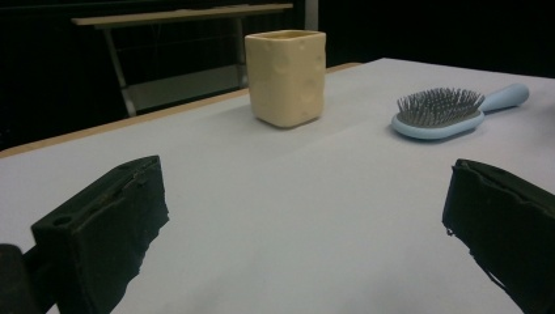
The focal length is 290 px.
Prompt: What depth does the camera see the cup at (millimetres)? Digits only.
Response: 340

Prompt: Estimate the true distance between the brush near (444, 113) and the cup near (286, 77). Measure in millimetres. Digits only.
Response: 189

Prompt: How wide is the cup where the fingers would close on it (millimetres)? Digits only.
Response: 100

